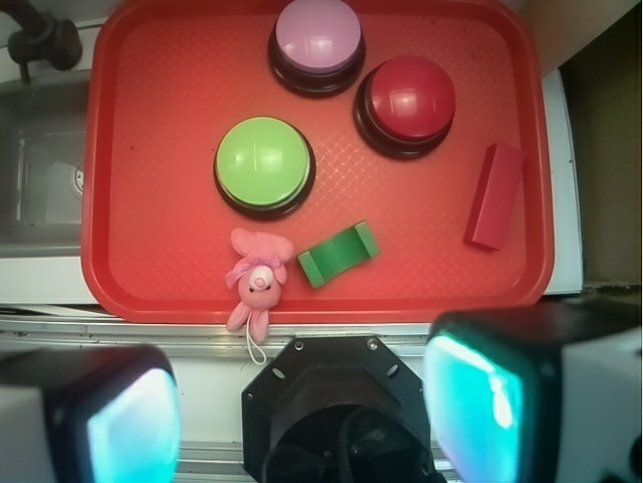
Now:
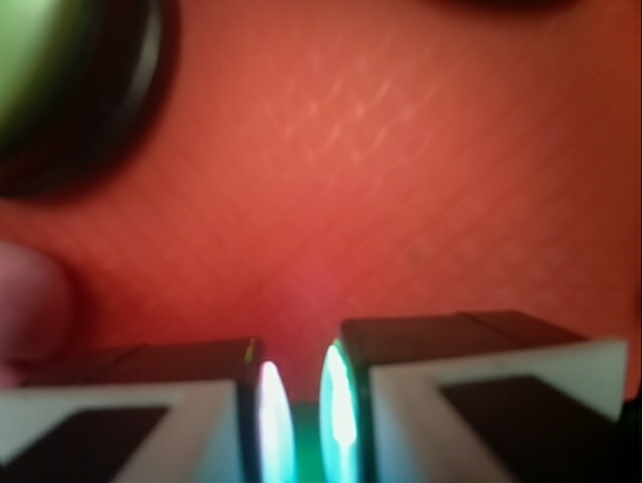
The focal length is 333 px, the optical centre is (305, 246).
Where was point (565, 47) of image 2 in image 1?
[428, 166]
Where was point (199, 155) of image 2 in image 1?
[323, 204]
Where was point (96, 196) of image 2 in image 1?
[289, 218]
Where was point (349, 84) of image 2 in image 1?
[366, 182]
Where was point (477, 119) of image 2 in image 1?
[403, 189]
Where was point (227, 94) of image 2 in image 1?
[331, 186]
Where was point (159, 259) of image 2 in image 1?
[311, 237]
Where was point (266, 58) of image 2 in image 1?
[342, 175]
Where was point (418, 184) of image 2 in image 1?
[388, 209]
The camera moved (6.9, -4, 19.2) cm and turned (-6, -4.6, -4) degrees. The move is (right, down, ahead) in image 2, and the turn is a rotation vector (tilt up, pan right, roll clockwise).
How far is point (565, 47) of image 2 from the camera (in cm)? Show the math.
Match in image 1: (428, 166)
Lens distortion: too large to triangulate
Estimated depth ≈ 7.6 cm
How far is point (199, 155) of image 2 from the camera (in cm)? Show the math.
Match in image 1: (323, 204)
Lens distortion: small
Without the rotation = (323, 204) rotated by (6, 4.6, 4) degrees = (355, 170)
Shift in x = 355 - 199 = 156 px
Pixels from centre = 355 - 305 = 50 px
Depth = (focal length · move right - pixels from centre · move ahead) / shift = (333 · 6.9 - 50 · 19.2) / 156 = (2297.7 - 960) / 156 = 1337.7 / 156 = 8.6 cm
